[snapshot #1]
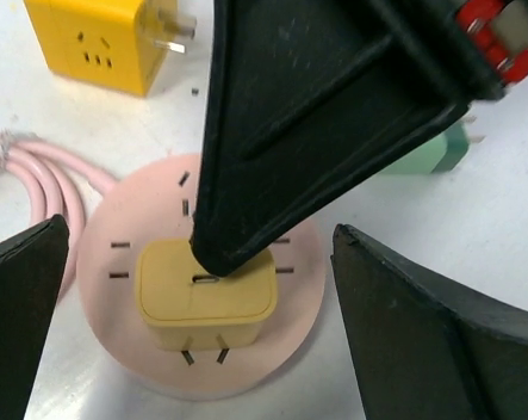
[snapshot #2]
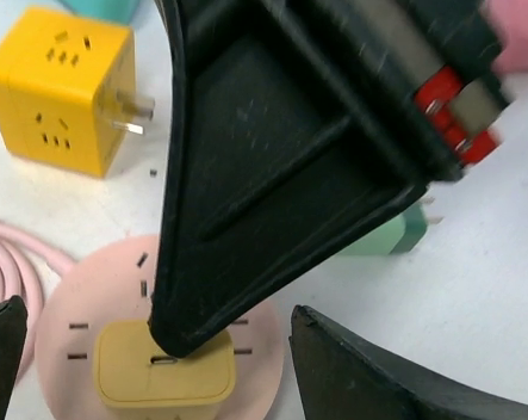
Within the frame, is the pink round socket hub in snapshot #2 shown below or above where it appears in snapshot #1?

below

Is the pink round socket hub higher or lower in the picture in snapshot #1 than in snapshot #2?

higher

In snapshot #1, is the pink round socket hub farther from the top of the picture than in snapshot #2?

no

